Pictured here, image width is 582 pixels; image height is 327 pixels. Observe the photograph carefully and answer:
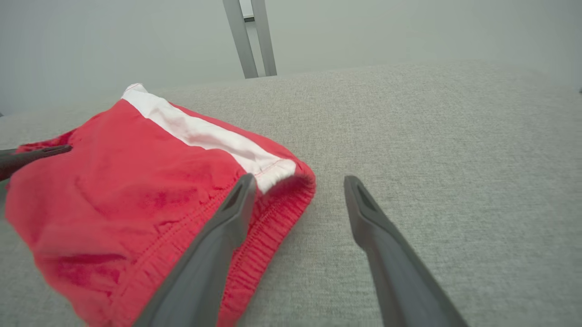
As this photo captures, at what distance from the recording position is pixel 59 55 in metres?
0.62

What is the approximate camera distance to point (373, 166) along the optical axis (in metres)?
0.17

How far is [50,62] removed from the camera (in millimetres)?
636

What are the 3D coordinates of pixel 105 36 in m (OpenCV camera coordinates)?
(-0.502, -0.342, 0.583)

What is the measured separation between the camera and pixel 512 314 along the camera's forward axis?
9.7 centimetres

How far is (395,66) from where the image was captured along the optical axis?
0.31m

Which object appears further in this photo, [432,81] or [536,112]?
[432,81]

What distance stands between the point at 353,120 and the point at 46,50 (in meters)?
0.92

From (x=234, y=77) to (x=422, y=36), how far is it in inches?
19.82

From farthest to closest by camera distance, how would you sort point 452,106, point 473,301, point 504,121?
point 452,106 > point 504,121 > point 473,301

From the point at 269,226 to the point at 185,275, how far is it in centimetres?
6.8

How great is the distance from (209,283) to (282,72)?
24.95 inches

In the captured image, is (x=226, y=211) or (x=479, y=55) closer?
(x=226, y=211)

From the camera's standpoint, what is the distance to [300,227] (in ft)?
0.46

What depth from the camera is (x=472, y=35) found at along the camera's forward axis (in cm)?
53.6

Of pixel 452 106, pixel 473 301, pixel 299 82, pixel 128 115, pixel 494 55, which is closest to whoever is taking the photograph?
pixel 473 301

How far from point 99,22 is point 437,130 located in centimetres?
80.1

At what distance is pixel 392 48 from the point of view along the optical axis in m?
0.57

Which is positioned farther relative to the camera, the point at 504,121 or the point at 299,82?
the point at 299,82

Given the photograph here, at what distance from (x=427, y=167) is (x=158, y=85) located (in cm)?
75.7

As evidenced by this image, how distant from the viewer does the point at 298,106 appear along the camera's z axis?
246mm

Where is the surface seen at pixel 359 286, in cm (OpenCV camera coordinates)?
(3.5, 6.4, 11.4)

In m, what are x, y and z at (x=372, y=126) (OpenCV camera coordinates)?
(0.075, -0.032, 0.204)
